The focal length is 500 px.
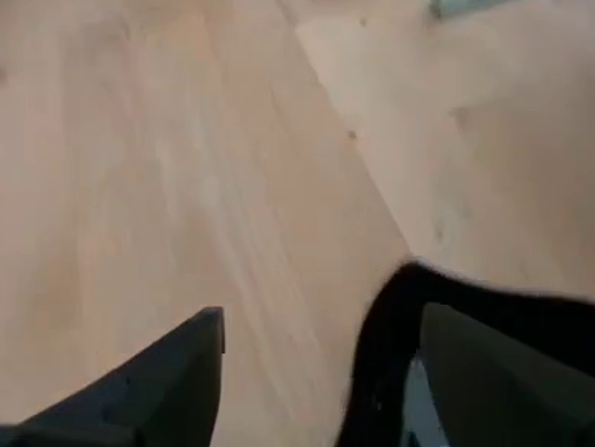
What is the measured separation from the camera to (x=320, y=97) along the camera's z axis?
0.829 feet

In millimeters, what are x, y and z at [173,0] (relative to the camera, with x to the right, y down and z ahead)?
(-80, -143, 317)

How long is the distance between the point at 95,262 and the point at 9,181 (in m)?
0.080

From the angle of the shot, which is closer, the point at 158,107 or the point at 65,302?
the point at 65,302

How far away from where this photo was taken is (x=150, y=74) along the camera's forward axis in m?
0.281

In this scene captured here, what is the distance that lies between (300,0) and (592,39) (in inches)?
6.12

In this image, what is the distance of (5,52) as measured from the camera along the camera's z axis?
0.314 meters

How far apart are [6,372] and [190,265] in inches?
3.39

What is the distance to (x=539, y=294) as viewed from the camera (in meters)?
0.183

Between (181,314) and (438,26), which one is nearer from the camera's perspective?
(181,314)

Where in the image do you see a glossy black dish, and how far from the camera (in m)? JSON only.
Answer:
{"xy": [545, 337], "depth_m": 0.174}

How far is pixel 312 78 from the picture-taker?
26.0 cm

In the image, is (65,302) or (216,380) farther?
(65,302)

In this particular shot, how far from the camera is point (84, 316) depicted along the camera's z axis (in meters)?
0.202

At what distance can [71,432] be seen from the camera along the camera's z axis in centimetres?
4.3

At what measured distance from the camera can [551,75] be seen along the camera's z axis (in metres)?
0.240

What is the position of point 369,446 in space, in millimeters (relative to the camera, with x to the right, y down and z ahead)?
(23, 74, 162)

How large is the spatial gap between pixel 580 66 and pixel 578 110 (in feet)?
0.095
